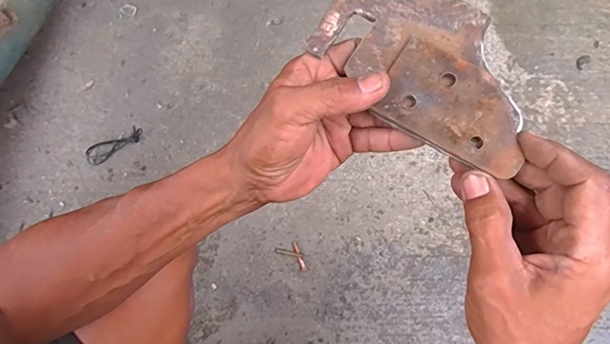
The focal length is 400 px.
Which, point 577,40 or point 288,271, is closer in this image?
point 288,271

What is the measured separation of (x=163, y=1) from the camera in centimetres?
87.4

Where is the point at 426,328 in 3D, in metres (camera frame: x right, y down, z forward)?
(0.201, 0.257, 0.662)

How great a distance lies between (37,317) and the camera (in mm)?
297

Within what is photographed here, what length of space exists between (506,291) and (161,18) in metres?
0.867

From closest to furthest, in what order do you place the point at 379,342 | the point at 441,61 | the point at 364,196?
the point at 441,61
the point at 379,342
the point at 364,196

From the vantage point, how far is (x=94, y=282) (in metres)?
0.300

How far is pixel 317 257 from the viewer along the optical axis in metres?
0.701

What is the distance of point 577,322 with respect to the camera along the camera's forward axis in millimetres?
210

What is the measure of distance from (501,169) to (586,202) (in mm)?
46

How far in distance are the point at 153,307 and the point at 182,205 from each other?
0.131 metres

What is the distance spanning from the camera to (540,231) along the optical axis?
0.804 ft

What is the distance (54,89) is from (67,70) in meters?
0.048

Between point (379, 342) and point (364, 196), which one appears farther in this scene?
point (364, 196)

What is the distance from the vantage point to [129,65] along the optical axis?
32.64 inches

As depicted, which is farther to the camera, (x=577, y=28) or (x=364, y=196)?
(x=577, y=28)

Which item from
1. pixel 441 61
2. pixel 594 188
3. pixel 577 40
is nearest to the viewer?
pixel 594 188

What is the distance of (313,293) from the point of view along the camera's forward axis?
68.6 cm

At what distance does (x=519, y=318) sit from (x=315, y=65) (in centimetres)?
19.4

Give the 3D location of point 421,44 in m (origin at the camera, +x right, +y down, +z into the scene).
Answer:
(0.074, -0.081, 0.257)

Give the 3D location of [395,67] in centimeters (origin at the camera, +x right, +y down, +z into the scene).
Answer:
(5.8, -6.7, 25.9)

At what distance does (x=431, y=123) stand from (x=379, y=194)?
49.1cm

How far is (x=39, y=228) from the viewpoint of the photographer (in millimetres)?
310
